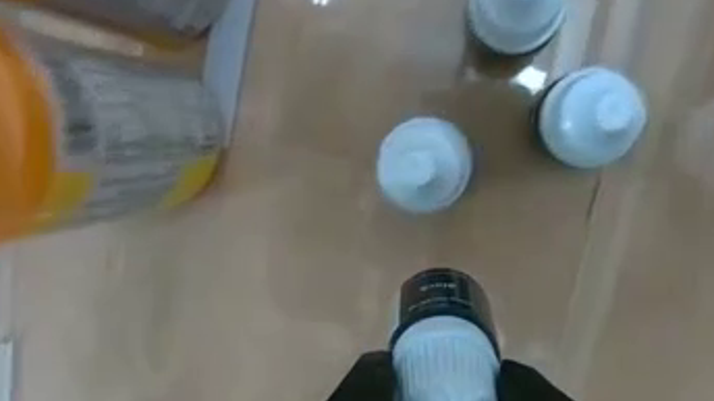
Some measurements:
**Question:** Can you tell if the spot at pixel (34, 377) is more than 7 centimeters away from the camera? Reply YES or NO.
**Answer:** YES

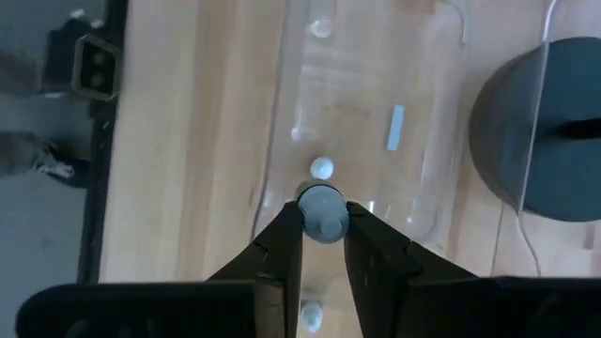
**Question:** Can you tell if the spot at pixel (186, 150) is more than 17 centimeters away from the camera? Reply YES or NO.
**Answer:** YES

